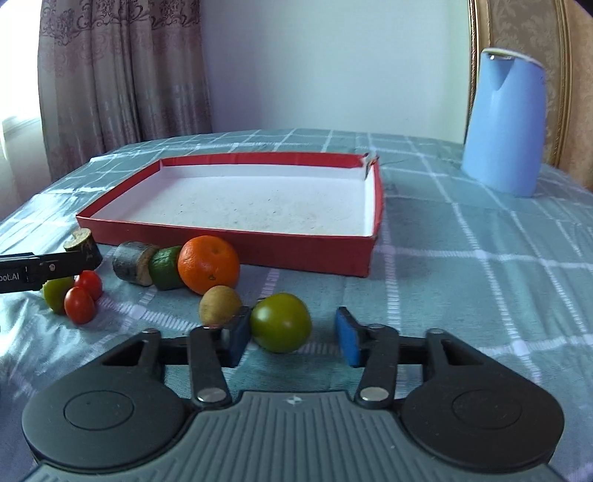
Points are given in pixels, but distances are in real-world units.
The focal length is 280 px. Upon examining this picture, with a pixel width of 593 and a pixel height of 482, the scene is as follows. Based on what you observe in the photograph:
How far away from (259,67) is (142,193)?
3.446 feet

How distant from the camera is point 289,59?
1.012 metres

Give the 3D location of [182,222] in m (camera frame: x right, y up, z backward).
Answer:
(-0.121, 0.027, -0.284)

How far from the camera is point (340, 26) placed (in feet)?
2.754

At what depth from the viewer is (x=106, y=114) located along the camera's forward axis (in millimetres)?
800

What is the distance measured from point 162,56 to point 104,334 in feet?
4.471

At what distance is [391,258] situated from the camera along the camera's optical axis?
222mm

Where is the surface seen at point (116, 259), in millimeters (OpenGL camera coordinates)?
(-142, -10, -190)

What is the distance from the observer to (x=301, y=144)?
1.676ft

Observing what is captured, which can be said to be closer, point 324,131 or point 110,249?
point 110,249

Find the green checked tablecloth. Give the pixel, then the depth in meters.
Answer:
[463,259], 0.213 meters

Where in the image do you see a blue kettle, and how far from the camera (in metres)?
(503, 122), 0.300 metres

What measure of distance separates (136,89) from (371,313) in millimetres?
1259

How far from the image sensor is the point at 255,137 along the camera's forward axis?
0.594m

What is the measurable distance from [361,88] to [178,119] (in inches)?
34.67

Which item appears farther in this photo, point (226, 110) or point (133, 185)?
point (226, 110)

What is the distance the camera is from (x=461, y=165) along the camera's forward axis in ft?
1.378

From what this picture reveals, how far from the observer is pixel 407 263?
215 millimetres

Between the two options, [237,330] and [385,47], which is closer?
[237,330]
